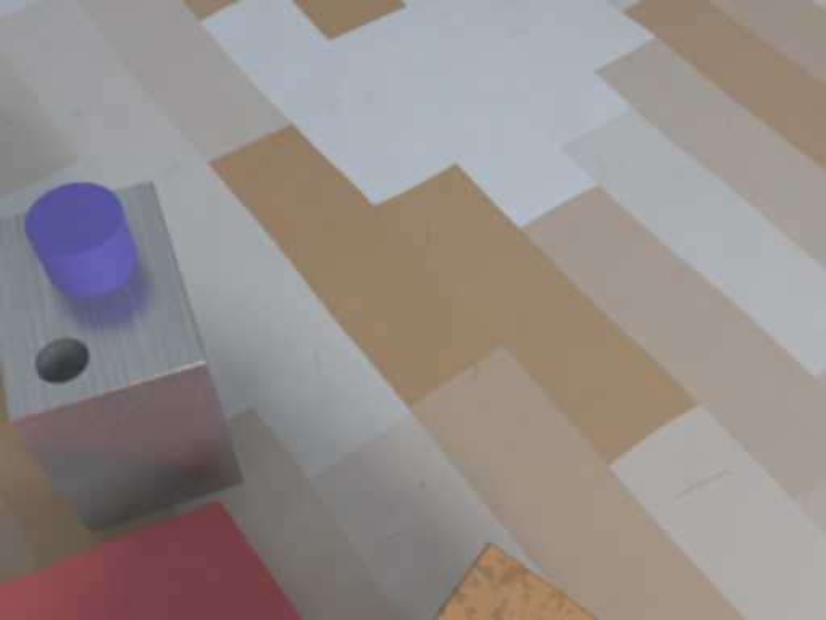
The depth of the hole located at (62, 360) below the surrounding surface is 12mm.
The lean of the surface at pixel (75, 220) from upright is 90 deg.
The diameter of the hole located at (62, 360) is 13mm.
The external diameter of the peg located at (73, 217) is 23mm.
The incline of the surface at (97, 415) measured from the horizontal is 90 deg.
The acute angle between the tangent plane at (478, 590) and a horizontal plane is 0 deg.
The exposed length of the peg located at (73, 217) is 17mm.
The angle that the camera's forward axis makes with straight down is 34 deg.
